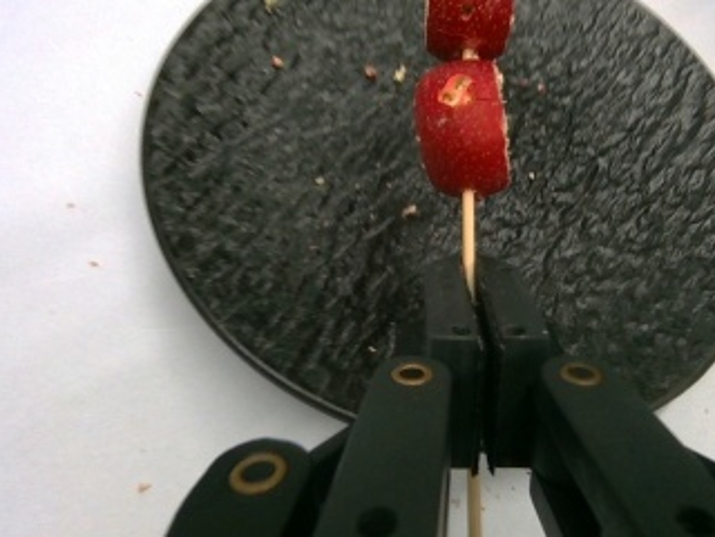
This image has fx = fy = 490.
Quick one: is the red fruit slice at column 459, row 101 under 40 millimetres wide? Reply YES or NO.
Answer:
YES.
